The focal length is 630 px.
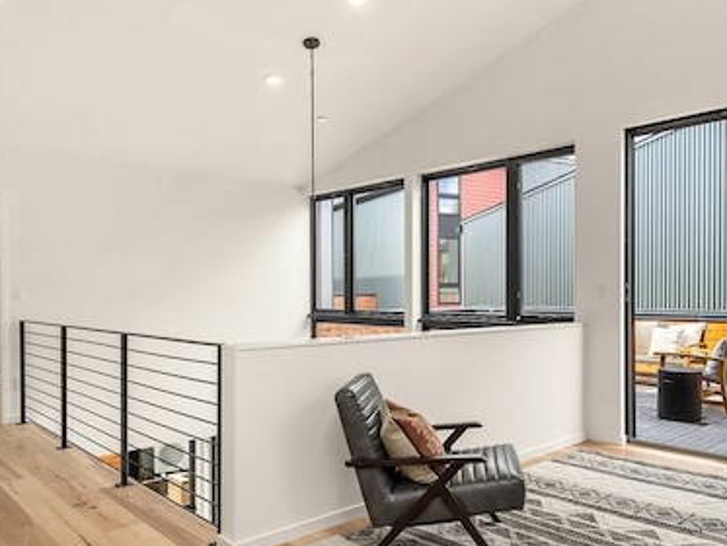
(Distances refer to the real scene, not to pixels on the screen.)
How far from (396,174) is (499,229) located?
137 centimetres

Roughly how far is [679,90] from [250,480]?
3.86 metres

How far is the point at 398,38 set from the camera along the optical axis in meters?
5.07

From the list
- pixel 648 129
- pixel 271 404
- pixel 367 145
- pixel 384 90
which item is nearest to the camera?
pixel 271 404

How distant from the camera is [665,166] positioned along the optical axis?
5.38 m

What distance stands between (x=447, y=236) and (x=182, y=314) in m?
2.92

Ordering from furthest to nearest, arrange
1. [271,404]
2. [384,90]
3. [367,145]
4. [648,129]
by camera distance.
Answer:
1. [367,145]
2. [384,90]
3. [648,129]
4. [271,404]

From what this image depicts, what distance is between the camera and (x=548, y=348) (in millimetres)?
4438

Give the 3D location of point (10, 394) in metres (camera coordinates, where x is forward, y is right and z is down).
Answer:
(5.81, -3.07, 1.08)

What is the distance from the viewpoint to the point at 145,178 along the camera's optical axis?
21.9ft

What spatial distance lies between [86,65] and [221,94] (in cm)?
104

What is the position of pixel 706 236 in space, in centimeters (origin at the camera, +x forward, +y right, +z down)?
(497, 285, -30)

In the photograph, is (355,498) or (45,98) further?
(45,98)

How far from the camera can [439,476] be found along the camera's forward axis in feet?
8.37

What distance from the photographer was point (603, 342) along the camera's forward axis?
4673 mm

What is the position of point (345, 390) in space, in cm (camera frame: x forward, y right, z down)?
(278, -7, 53)

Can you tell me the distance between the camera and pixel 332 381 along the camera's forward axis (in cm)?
311

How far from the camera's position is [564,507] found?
3252 mm

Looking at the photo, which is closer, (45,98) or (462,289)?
(45,98)

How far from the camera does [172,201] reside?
683 cm

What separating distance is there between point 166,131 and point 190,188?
1.03 metres

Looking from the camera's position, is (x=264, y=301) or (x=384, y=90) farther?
(x=264, y=301)

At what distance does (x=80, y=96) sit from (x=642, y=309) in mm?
4972
